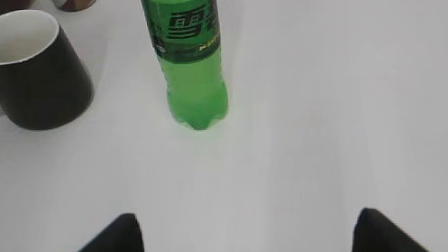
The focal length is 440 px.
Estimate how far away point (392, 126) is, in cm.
42.8
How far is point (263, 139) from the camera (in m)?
0.426
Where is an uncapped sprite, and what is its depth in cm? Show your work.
Position in the image: (185, 40)
Opposite edges: (153, 43), (220, 36)
Size in pixels = sqrt((220 - 153)^2 + (43 - 36)^2) = 67 px
Physical size: about 5.5 cm
Distance from the camera = focal length * physical size / size in pixels = 440 * 5.5 / 67 = 36.1 cm
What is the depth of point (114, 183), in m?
0.402
